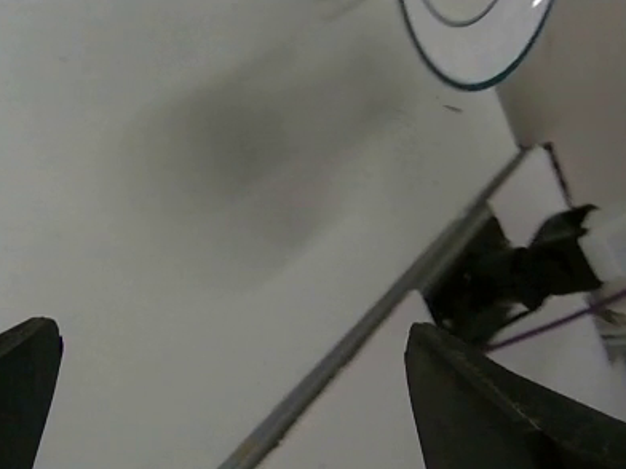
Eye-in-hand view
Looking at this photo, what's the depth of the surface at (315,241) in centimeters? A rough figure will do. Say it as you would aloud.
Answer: Fifty-six centimetres
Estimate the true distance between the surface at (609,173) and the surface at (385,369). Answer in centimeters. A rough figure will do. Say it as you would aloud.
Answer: Fifty centimetres
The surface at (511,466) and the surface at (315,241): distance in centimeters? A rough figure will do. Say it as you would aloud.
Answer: Forty-seven centimetres
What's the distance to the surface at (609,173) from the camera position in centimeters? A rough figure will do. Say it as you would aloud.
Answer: Ninety centimetres
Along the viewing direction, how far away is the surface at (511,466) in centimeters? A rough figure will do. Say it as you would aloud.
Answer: Nine centimetres
